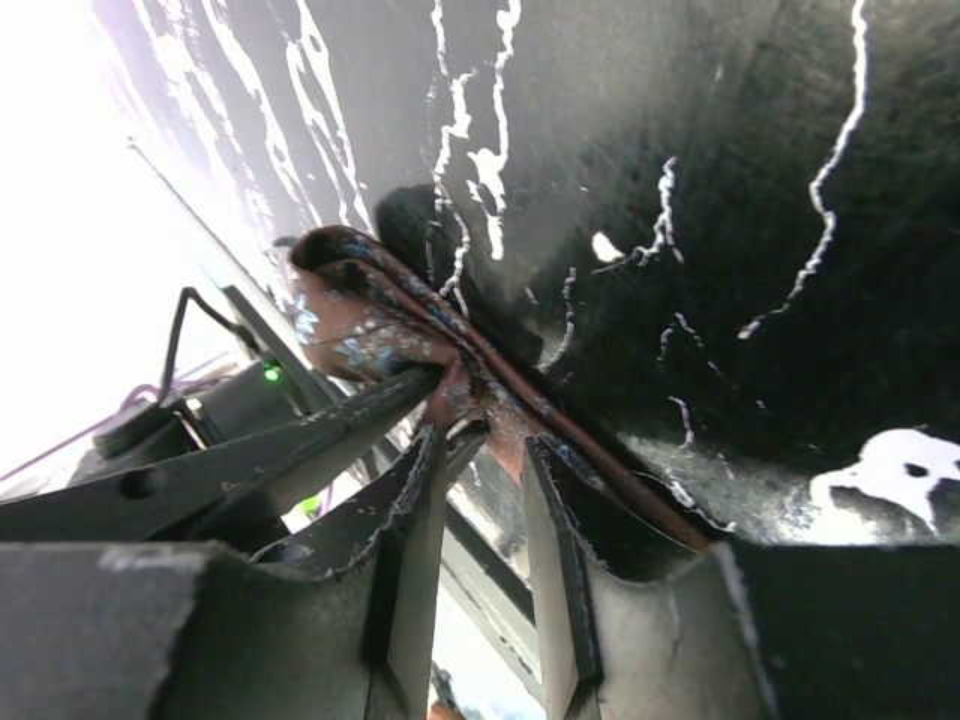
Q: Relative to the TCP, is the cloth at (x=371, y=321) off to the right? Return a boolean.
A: False
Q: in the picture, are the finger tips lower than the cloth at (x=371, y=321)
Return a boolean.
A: True.
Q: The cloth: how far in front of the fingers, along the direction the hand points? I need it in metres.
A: 0.034 metres.
